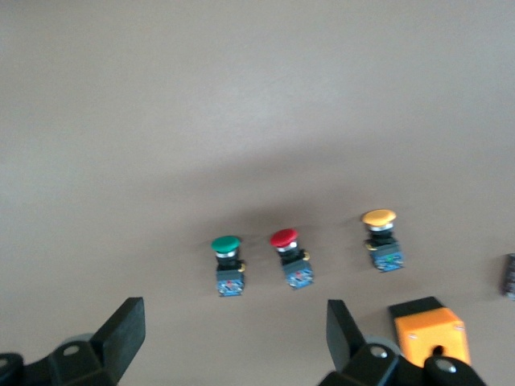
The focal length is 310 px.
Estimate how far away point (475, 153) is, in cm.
41.4
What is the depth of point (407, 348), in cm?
40.8
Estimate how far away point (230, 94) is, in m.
0.40
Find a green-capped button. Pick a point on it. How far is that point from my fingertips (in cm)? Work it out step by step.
Where the fingertips would meet: pixel (239, 307), depth ≈ 16.4 cm
Green-capped button: pixel (224, 244), depth ≈ 42.1 cm
Ahead = object depth - fingertip depth = 42.1 - 16.4 = 25.7 cm
Right of the fingertips ≈ -3.7 cm
Down from the fingertips ≈ 0.9 cm
Distance = √(ahead² + right² + down²) = √(25.7² + (-3.7)² + 0.9²) = 26.0 cm
